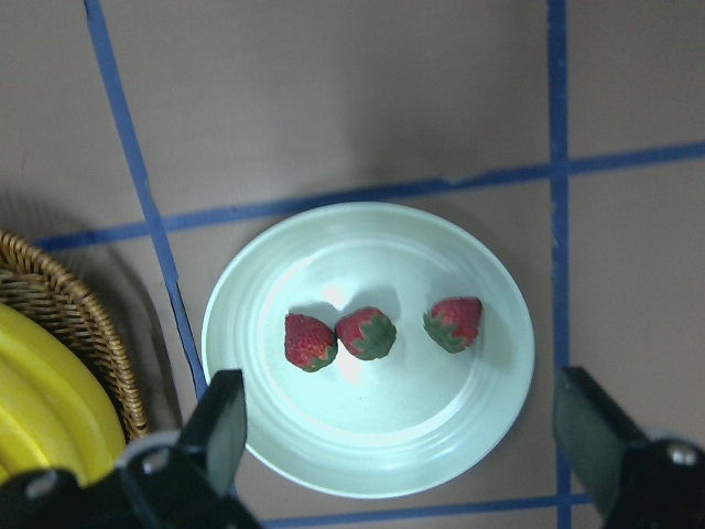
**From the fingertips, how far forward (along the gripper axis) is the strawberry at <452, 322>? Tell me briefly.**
Roughly 12.9 cm.

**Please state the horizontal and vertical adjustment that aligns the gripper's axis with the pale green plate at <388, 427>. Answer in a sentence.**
Move 0.3 cm right and 10.7 cm down.

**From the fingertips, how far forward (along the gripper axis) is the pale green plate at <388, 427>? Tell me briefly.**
Roughly 16.6 cm.

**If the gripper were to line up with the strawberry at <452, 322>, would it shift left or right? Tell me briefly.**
Right, as far as I can tell.

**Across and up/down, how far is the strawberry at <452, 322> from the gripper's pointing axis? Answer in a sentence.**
Move 3.7 cm right and 2.2 cm down.

